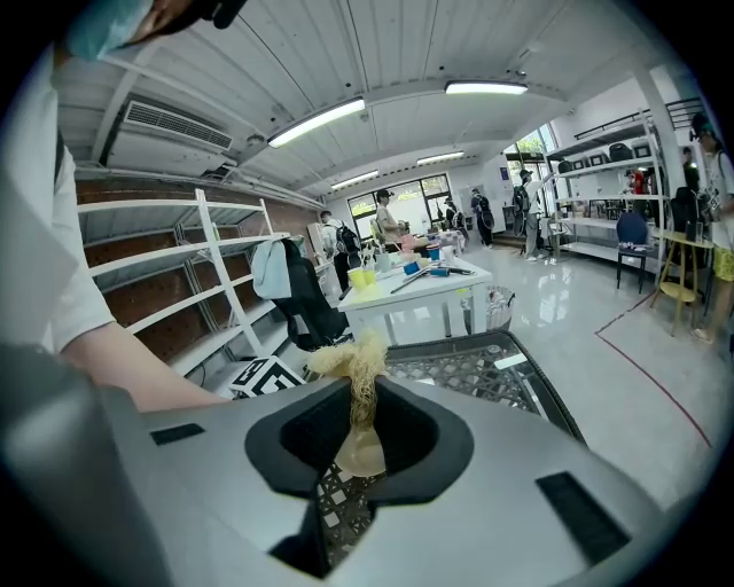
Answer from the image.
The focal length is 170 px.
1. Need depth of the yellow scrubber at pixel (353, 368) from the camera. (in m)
0.10
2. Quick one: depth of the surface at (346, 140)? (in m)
2.54
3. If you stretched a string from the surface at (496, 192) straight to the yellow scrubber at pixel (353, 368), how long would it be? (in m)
6.24
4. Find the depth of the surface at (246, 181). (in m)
2.23
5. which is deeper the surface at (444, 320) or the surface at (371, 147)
surface at (371, 147)
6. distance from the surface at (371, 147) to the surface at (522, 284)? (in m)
3.63
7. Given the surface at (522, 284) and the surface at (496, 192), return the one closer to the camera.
surface at (522, 284)
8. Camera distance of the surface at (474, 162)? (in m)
3.90
